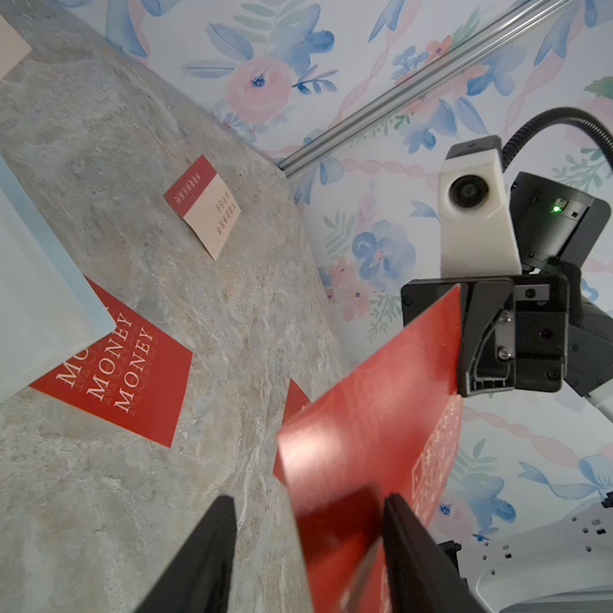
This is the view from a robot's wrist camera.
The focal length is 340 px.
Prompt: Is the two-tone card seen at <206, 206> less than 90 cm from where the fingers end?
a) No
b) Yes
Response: b)

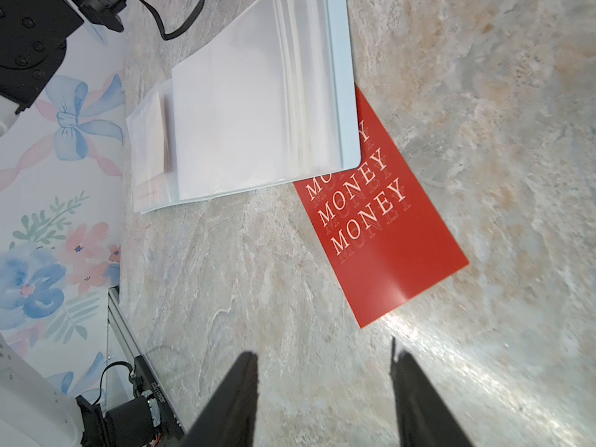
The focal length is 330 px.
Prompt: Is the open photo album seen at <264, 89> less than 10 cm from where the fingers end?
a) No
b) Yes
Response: a)

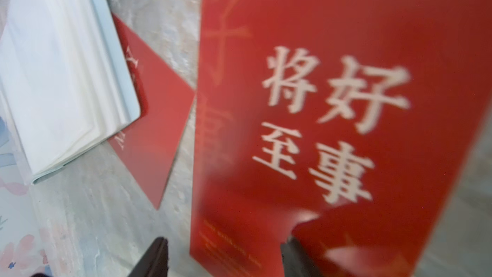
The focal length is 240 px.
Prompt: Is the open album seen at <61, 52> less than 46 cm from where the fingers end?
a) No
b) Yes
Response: b)

